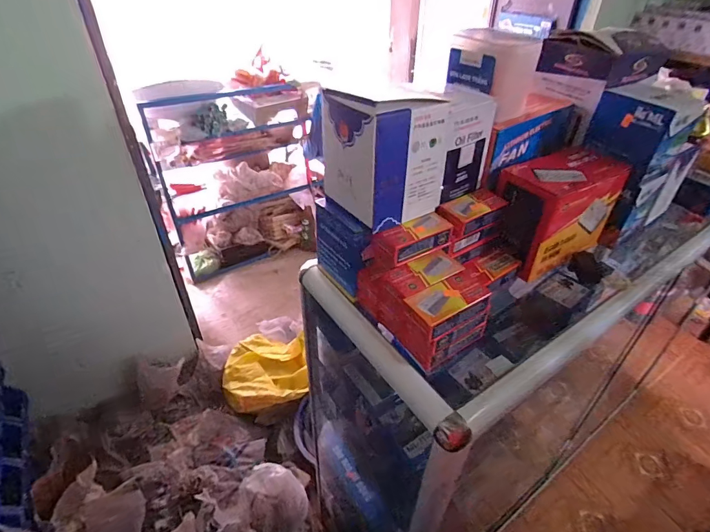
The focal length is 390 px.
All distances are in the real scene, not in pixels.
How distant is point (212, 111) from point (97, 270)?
3.204 feet

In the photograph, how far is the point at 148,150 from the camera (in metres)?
2.001

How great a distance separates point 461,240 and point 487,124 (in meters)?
0.180

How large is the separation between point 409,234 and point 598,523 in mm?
1547

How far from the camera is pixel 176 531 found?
47.46 inches

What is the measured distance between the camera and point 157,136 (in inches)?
78.95

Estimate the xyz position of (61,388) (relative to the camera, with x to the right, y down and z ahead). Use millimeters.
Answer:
(-1094, 456, 1562)

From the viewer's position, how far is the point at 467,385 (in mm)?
651

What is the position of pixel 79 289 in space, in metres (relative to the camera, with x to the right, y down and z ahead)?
(-1.106, 0.092, 1.669)

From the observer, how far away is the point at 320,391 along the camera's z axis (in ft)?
2.981

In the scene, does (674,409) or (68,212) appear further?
(674,409)

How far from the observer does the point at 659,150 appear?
2.121 ft

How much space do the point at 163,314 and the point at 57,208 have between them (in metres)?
0.554

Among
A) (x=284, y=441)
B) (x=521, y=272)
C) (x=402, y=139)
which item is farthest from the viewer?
(x=284, y=441)

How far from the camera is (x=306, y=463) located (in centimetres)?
149.9

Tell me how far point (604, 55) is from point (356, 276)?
59.0 centimetres

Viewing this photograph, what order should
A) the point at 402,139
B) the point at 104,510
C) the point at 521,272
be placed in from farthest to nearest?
1. the point at 104,510
2. the point at 521,272
3. the point at 402,139

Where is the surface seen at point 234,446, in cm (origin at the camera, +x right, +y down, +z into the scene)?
(-44.2, 67.1, 151.6)

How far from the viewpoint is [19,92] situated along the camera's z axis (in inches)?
52.94

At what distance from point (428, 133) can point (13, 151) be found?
1.590 m

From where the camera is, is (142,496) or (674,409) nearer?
(142,496)

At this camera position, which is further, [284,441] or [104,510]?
[284,441]

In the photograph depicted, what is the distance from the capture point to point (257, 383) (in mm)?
1588
